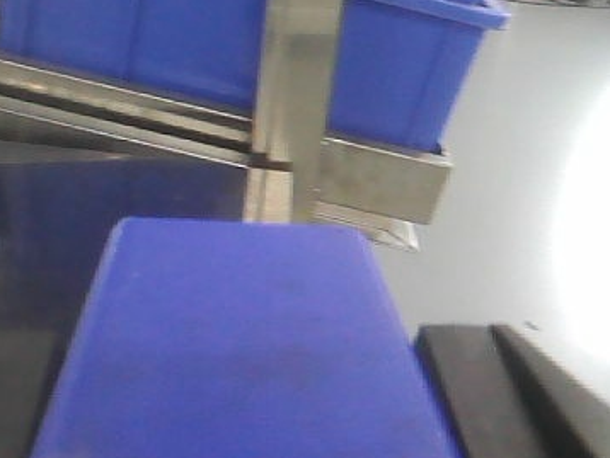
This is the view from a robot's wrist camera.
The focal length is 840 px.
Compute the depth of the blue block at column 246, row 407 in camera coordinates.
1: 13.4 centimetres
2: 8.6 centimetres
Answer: 2
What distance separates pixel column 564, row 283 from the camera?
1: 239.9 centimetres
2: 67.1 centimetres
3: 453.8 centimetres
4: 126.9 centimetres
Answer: 1
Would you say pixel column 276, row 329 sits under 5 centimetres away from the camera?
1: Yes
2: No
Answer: 2
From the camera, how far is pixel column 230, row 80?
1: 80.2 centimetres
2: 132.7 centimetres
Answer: 1
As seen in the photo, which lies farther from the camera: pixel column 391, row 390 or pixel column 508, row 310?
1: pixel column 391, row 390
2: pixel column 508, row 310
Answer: 2
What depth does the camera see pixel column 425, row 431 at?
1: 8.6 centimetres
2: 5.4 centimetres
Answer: 1
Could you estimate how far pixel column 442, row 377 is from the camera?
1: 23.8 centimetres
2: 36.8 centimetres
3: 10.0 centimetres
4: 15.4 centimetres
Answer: 3
